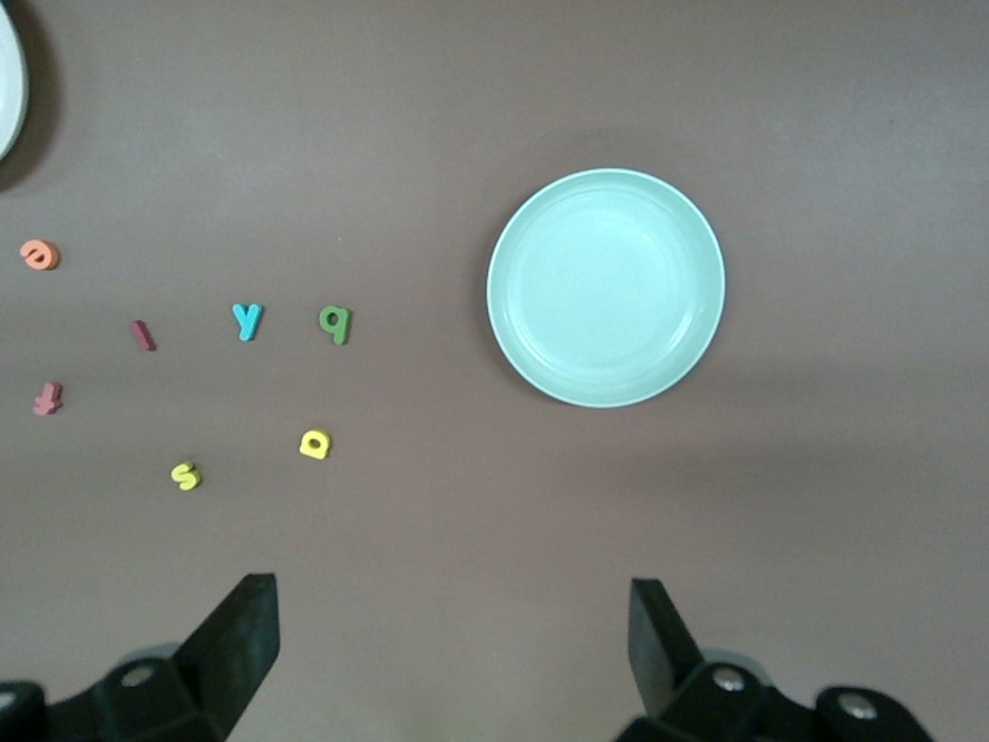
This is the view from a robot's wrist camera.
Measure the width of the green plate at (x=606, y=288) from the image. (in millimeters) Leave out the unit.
198
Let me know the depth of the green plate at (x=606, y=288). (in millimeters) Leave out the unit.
519
